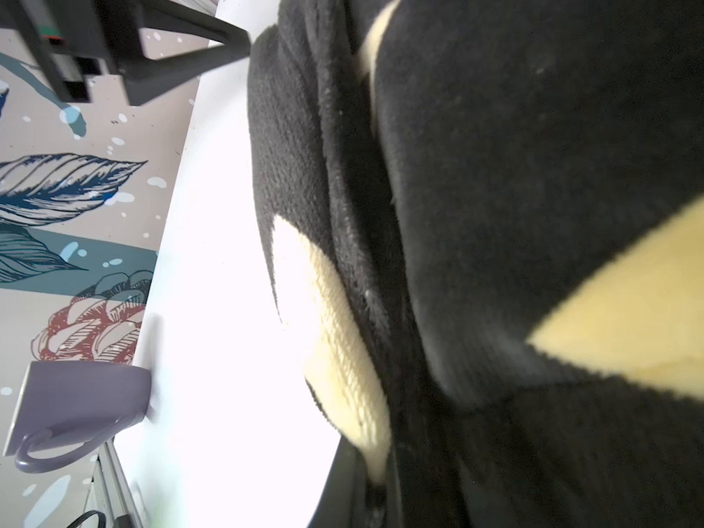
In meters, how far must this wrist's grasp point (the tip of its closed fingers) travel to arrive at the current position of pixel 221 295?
0.234

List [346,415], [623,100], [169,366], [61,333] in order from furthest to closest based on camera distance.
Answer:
[61,333] → [169,366] → [346,415] → [623,100]

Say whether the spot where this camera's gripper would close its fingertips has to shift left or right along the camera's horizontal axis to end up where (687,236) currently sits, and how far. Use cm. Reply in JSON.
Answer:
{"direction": "right", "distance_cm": 4.8}

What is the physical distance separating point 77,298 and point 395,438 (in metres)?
0.610

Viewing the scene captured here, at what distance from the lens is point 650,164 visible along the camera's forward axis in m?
0.048

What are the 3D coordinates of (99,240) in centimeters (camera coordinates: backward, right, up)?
(-51.1, -41.1, 3.6)

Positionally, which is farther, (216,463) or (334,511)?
(216,463)

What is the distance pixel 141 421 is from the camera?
38.6 cm

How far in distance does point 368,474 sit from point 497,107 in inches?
3.40

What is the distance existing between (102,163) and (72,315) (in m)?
0.231

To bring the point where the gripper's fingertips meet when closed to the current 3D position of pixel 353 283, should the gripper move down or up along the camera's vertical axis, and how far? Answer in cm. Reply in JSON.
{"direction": "up", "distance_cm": 4.4}

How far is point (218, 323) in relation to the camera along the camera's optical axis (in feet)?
0.930

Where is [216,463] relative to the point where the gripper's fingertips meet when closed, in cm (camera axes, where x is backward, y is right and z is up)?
(-14.4, -11.2, -9.5)

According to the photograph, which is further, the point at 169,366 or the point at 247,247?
the point at 169,366

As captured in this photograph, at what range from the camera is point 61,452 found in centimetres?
33.0

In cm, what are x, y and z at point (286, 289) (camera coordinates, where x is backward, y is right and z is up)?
(-10.2, -2.2, -0.8)

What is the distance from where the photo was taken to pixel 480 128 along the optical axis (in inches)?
2.55

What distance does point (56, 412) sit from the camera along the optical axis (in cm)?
31.8

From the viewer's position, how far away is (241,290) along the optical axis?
26.2 cm

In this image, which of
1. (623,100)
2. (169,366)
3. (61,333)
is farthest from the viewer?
(61,333)

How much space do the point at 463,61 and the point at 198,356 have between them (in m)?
0.322

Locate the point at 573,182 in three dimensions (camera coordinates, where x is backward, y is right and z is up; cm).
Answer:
(-5.4, 4.2, 1.4)

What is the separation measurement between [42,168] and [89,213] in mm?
75

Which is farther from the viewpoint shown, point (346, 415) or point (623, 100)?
point (346, 415)

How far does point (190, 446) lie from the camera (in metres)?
0.277

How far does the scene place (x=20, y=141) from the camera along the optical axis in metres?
0.448
